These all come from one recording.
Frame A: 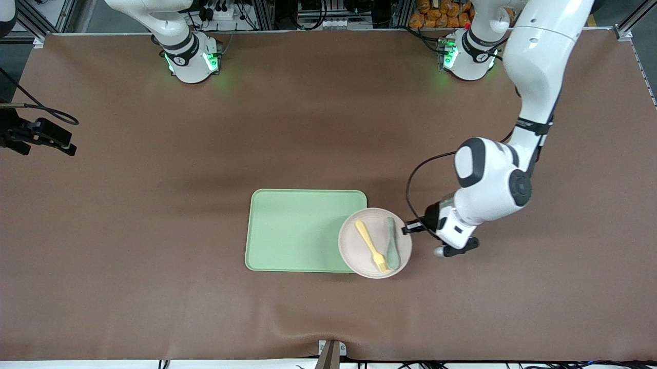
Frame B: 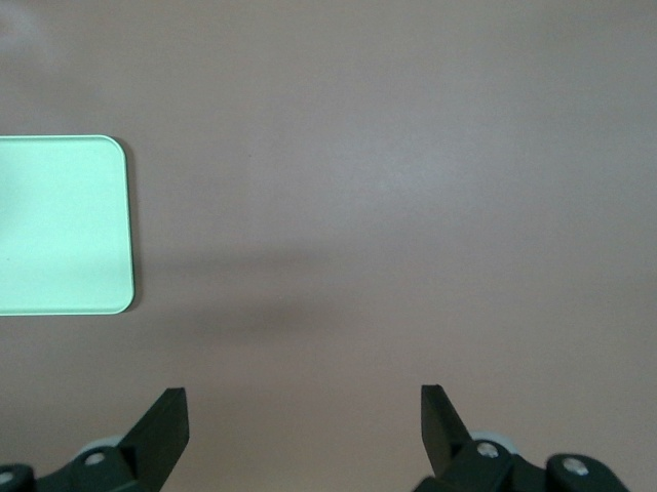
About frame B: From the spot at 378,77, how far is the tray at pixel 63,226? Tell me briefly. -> My estimate is 51.6 cm.
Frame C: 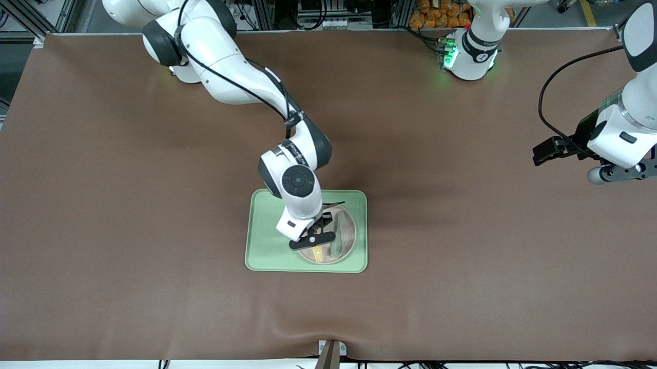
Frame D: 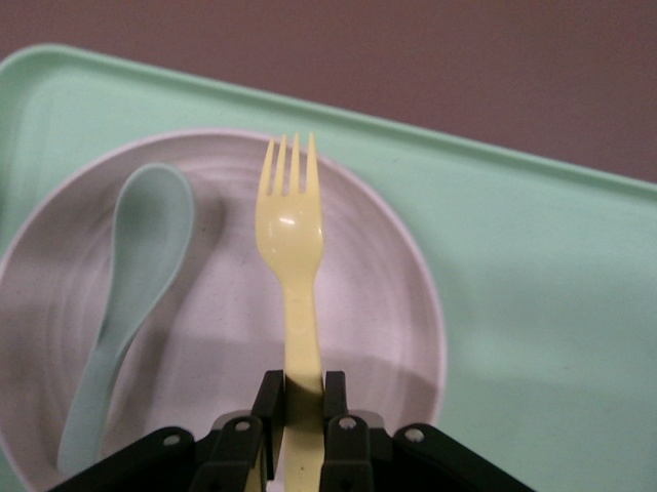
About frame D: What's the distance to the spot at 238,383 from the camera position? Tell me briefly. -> The depth is 18.7 cm.
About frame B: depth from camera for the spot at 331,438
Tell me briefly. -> That's 62.2 cm.
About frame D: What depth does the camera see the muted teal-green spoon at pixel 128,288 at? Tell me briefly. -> I'd say 17.1 cm.
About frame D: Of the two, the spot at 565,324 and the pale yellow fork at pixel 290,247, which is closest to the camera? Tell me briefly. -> The pale yellow fork at pixel 290,247 is closest.
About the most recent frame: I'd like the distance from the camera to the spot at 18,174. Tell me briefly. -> It's 18.7 cm away.
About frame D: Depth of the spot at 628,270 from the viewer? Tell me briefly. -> The camera is 19.6 cm from the spot at 628,270.
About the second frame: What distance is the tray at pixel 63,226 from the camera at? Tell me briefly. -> Estimated at 58.9 cm.
